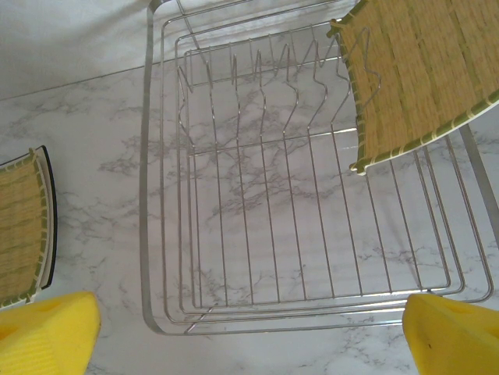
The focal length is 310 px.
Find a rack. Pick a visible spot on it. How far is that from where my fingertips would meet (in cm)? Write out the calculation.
Where the fingertips would meet: pixel (251, 308), depth: about 9.3 cm
Rack: pixel (277, 240), depth: about 38.5 cm
Forward = object depth - fingertip depth = 38.5 - 9.3 = 29.2 cm
Right of the fingertips: about 3.5 cm
Down from the fingertips: about 2.7 cm
Straight-line distance = sqrt(forward^2 + right^2 + down^2) = sqrt(29.2^2 + 3.5^2 + 2.7^2) = 29.5 cm
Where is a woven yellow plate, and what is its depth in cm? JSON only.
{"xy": [23, 193], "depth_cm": 45.7}
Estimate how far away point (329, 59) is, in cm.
43.5
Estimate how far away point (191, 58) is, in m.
0.486
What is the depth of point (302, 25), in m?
0.447
